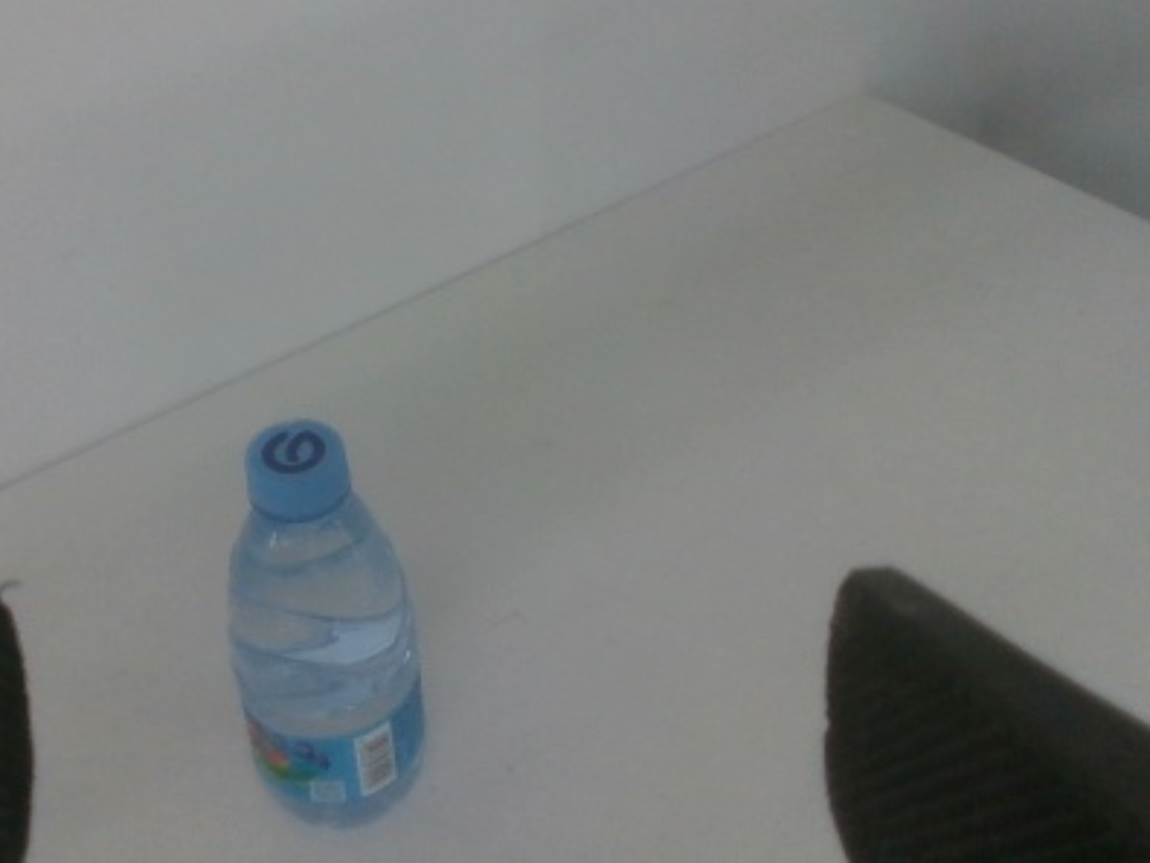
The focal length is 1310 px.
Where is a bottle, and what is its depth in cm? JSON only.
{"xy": [323, 643], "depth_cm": 41.9}
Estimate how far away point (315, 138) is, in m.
0.639
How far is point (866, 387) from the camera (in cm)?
65.8
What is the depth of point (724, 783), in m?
0.496
